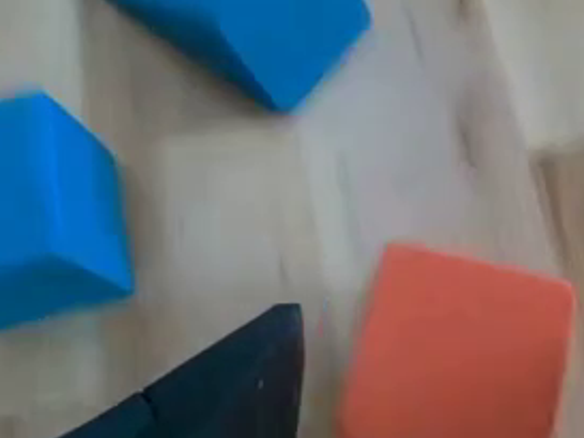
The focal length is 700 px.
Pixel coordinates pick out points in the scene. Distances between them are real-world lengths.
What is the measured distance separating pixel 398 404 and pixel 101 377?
65 mm

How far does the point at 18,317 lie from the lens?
0.135 meters

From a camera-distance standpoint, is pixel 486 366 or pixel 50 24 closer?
pixel 486 366

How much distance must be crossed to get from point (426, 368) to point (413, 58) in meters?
0.074

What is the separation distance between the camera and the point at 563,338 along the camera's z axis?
0.313 ft

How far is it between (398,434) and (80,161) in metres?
0.074

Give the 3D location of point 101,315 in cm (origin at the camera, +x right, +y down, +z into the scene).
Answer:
(-3.6, 1.8, 14.1)

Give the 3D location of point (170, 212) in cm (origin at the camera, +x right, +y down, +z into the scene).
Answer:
(-2.3, -0.1, 14.5)

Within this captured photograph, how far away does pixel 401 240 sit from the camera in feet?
0.444

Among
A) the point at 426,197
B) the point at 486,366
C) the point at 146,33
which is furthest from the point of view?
the point at 146,33

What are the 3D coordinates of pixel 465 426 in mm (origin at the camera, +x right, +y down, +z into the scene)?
(24, 29, 94)

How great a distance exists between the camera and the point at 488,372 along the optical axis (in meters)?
0.095

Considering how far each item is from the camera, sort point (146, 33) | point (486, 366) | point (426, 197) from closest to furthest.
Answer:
1. point (486, 366)
2. point (426, 197)
3. point (146, 33)

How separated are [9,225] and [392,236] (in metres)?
0.066

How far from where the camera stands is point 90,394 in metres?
0.137

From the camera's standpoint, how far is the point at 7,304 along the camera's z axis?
0.127 m

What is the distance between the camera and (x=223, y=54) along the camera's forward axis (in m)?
0.137

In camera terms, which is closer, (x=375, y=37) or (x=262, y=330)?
(x=262, y=330)

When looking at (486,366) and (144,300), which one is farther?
(144,300)

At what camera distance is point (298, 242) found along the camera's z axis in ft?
0.455

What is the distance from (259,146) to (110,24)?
4.5 cm

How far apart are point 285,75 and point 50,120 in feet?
0.144

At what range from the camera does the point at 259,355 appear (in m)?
0.087
